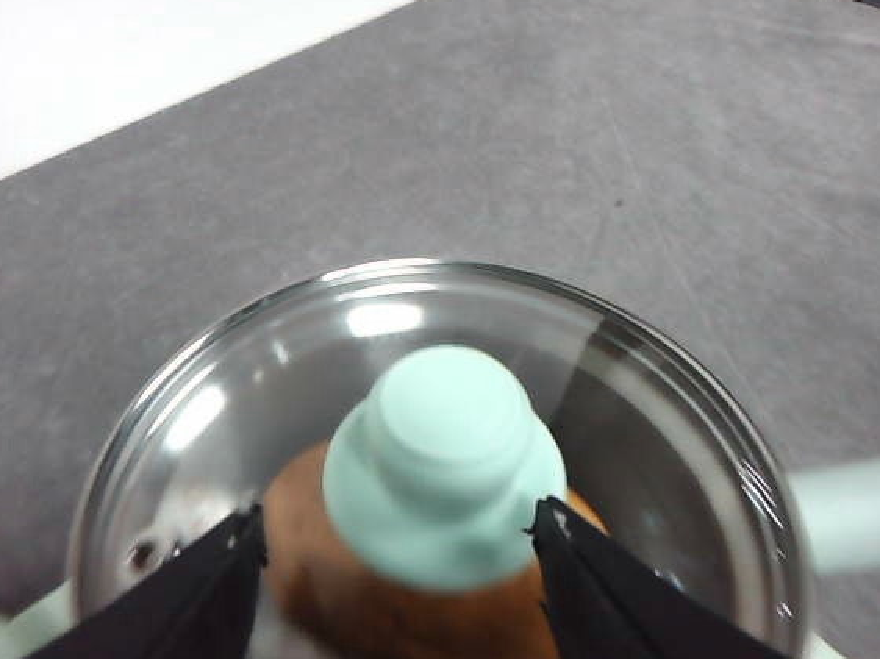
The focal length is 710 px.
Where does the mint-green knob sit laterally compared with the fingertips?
Right: 0.5 centimeters.
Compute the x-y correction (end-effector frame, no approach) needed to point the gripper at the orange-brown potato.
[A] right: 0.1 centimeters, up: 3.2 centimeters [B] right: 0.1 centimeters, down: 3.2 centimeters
B
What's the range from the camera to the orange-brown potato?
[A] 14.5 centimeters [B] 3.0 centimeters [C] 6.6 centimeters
A
